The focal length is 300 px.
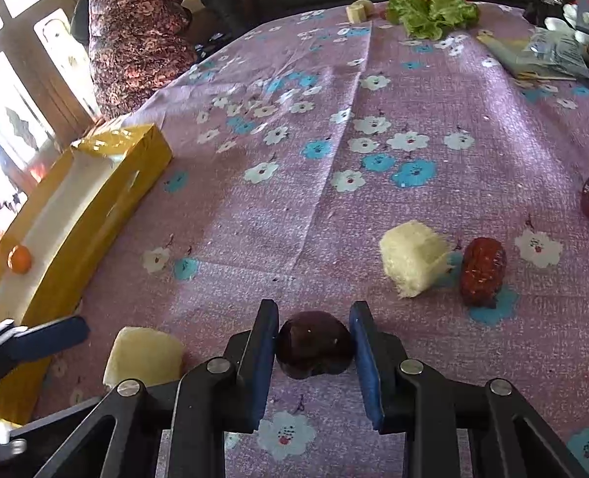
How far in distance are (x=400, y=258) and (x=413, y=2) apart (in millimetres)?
405

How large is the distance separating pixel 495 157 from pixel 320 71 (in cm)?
21.1

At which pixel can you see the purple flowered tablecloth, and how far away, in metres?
[414, 99], 0.209 metres

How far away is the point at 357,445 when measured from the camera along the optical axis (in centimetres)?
9.5

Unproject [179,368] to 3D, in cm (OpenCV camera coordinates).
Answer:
(-6.0, 6.6, 13.6)

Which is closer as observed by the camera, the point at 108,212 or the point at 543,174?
the point at 543,174

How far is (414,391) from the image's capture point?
6.9 centimetres

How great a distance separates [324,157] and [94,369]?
0.215m

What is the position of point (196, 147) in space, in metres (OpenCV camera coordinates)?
(-0.096, -0.089, 0.275)

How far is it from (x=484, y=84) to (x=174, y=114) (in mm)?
360

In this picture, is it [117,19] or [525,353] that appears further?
[117,19]

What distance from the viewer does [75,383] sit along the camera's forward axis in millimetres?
153

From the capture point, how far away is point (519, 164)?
14.1 centimetres

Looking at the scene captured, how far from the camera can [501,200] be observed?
0.134 m

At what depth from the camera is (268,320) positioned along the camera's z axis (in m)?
0.105

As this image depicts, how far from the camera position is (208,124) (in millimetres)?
300

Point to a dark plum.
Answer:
(314, 344)

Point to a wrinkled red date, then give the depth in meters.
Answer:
[482,270], 0.104 meters

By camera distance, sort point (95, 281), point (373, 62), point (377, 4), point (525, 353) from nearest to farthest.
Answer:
point (525, 353) → point (95, 281) → point (373, 62) → point (377, 4)

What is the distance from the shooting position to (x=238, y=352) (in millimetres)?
89
